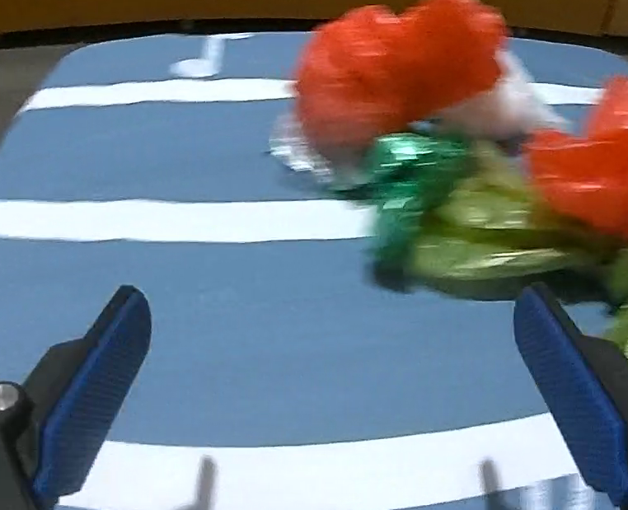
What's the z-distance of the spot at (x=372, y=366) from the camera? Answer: Depth: 19.7 centimeters.
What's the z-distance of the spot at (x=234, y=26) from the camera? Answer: Depth: 153.6 centimeters.
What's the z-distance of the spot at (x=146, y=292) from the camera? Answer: Depth: 21.6 centimeters.
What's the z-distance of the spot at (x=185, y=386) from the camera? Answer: Depth: 18.6 centimeters.
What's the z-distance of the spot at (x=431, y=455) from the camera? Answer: Depth: 17.0 centimeters.
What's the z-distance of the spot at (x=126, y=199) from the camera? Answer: Depth: 25.8 centimeters.
